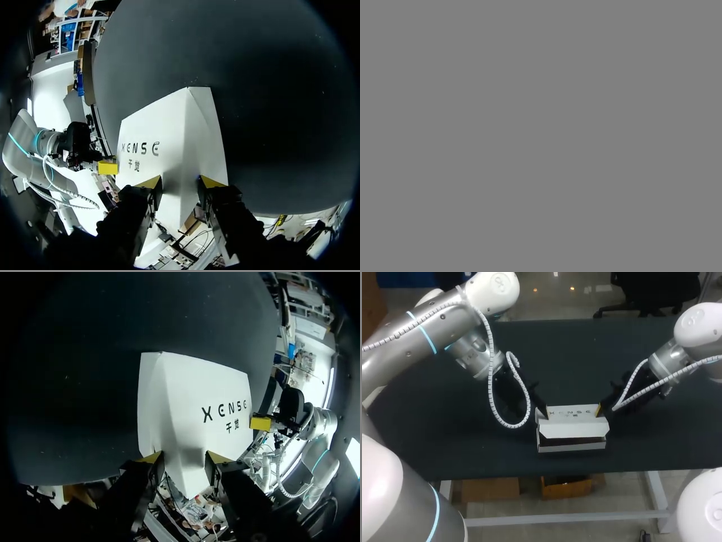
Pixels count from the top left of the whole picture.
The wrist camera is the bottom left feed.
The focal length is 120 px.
(1) For this image, determine the depth of the spot at column 257, row 457. Round it.
Solution: 156 centimetres
(2) For this image, determine the depth of the lid at column 191, row 401. Round it.
Solution: 10 centimetres
(3) For this image, determine the depth of the spot at column 197, row 472. Round it.
Solution: 11 centimetres
(4) For this image, determine the depth of the spot at column 171, row 454. Round it.
Solution: 10 centimetres
(5) For this image, determine the depth of the spot at column 208, row 390. Round it.
Solution: 12 centimetres
(6) For this image, determine the depth of the spot at column 206, row 423. Round it.
Solution: 12 centimetres
(7) What's the 3D distance the spot at column 257, row 457 to the lid at column 191, row 401? Round it.
Solution: 203 centimetres
(8) As seen in the photo, which lies farther from the camera: the spot at column 227, row 377 or the spot at column 263, row 351?
Solution: The spot at column 263, row 351
